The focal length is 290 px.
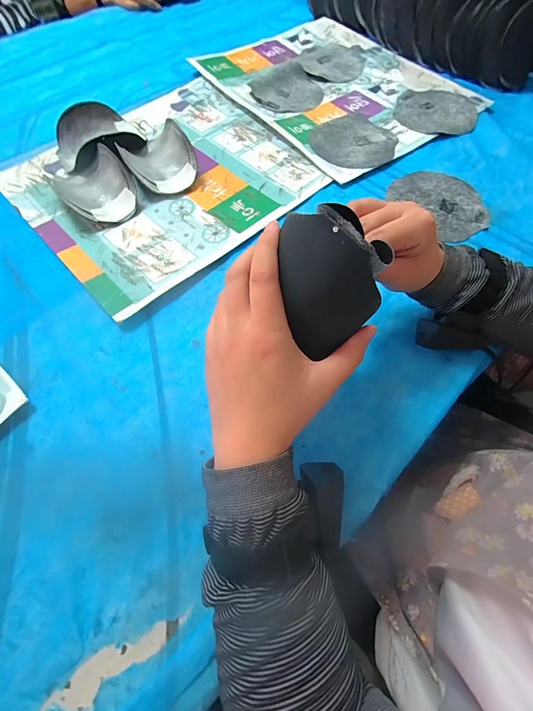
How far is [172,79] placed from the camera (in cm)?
60.2

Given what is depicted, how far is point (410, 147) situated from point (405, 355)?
1.353ft

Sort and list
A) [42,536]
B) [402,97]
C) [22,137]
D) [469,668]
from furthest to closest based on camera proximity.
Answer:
[402,97] > [22,137] > [42,536] > [469,668]

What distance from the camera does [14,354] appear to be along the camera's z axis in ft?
1.118

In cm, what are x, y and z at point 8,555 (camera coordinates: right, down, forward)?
(-23.0, 17.8, 26.2)

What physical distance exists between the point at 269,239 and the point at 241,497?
16.6cm

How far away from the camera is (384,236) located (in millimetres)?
236

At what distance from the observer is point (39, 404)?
12.56 inches

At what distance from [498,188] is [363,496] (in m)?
0.533

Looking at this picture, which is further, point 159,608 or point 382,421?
point 382,421

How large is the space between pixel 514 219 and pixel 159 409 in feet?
1.878

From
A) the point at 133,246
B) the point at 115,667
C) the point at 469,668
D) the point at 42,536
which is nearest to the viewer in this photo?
the point at 469,668

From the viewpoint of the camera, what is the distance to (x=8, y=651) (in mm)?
232

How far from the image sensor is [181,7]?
2.537 feet

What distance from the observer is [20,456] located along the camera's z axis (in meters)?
0.298

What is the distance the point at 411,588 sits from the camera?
0.361 meters

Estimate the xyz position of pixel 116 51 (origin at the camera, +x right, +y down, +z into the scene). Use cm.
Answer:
(-33.2, -67.1, 65.0)

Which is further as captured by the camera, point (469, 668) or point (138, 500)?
point (138, 500)

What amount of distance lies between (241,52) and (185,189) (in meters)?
0.443

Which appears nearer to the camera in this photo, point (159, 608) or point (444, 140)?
point (159, 608)

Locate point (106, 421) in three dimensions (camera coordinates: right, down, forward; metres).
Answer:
(-0.167, 0.069, 0.308)

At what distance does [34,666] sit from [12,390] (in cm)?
24.1

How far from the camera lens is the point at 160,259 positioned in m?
0.396
